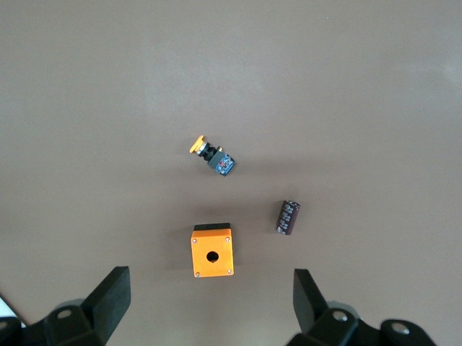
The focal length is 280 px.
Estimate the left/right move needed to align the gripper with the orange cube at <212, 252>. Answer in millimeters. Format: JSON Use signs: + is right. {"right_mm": -23}
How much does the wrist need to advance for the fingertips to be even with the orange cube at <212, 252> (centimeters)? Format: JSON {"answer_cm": 34.3}
